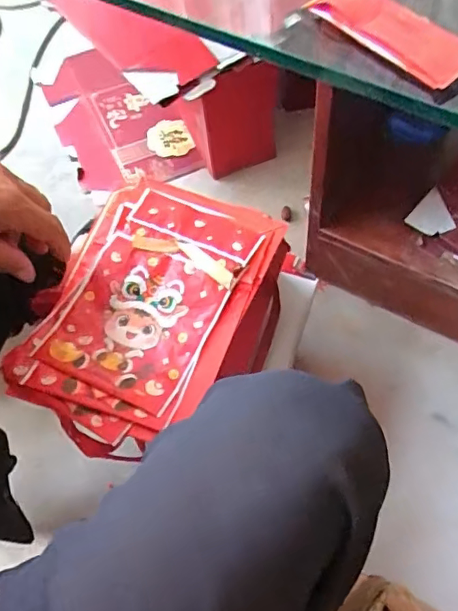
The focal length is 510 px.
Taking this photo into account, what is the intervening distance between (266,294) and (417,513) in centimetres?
34.0

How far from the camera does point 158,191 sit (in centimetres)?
61.4

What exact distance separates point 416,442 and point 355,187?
0.344 meters

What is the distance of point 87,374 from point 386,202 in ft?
1.408

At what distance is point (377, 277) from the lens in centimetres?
69.3

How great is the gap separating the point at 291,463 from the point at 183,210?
43.5 centimetres

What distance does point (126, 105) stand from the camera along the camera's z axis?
1026 mm

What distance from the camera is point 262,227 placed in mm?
581

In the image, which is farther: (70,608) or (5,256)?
(5,256)

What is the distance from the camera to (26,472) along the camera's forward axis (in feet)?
2.313

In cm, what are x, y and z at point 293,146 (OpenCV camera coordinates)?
(11.7, -28.2, 94.1)

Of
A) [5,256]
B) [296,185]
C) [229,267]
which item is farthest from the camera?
[296,185]

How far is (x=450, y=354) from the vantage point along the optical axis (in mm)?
687

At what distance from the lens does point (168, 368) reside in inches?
20.13

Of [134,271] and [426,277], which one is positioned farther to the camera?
[426,277]

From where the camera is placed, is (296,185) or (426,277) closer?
(426,277)

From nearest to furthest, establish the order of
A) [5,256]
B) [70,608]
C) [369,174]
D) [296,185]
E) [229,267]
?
[70,608]
[5,256]
[229,267]
[369,174]
[296,185]

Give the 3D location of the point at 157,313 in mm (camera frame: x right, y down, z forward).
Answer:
(-72, 9, 543)

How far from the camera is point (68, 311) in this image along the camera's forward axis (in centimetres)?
55.0

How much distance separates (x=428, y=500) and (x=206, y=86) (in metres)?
0.627

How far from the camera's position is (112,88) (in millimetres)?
1026

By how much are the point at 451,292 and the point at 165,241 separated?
36.6 centimetres

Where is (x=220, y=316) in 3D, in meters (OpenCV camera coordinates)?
(-0.008, 0.012, 0.529)
